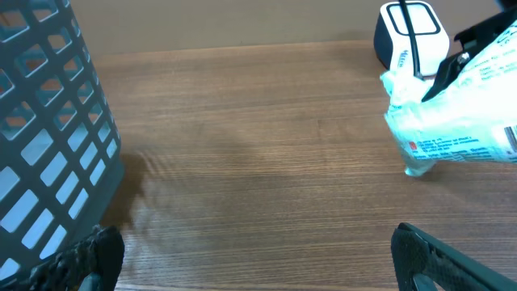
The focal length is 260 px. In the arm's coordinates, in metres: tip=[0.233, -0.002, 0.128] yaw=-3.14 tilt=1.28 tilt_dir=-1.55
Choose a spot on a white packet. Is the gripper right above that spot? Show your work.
White packet: at (481, 140)
Where the gripper would land: below the image
Gap right in the image ≈ 0.116 m
Gap up in the image ≈ 0.055 m
Image right, in the arm's axes = (cos(yaw), sin(yaw)) = (cos(-3.14), sin(-3.14)) = (-1.000, -0.002)
Image up, in the arm's axes = (-sin(yaw), cos(yaw)) = (0.002, -1.000)
Move = gap right * image right + gap up * image up = 0.116 * (-1.000, -0.002) + 0.055 * (0.002, -1.000) = (-0.116, -0.055) m
New position = tip + move = (0.233, -0.002) + (-0.116, -0.055) = (0.117, -0.057) m
Length of the move = sqrt((-0.116)^2 + (-0.055)^2) = 0.128 m
Lined up (within 0.02 m)? 0.128 >= 0.02, so no
